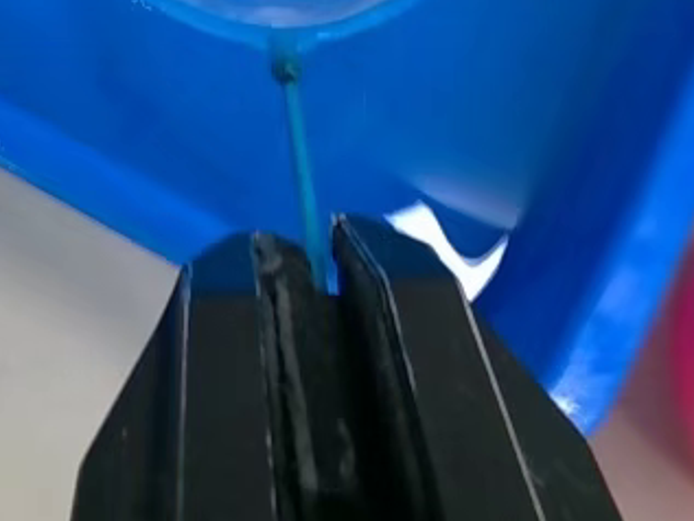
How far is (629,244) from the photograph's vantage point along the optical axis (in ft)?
0.445

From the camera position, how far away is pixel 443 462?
61 millimetres

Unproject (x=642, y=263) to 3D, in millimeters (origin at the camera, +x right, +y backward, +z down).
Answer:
(44, -135, 0)

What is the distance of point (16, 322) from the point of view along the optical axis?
211 mm

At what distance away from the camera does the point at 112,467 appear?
62 millimetres

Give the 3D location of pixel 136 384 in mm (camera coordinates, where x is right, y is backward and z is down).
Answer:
(-16, -67, 10)

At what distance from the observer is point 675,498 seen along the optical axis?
0.207m

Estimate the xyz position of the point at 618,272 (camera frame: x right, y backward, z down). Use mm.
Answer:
(40, -134, 1)

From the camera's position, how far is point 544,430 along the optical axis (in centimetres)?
6.6

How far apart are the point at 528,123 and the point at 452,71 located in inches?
0.90

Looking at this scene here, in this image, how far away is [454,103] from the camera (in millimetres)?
216

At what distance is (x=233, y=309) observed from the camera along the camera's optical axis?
7.0cm

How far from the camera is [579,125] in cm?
21.4
